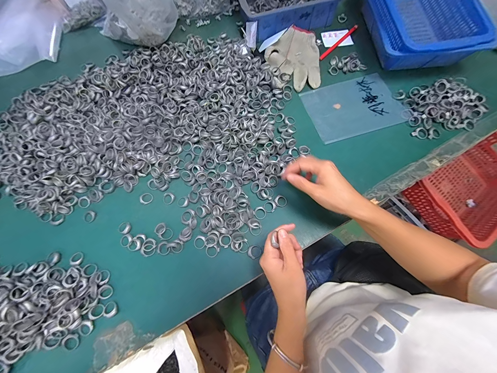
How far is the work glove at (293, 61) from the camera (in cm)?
53.7
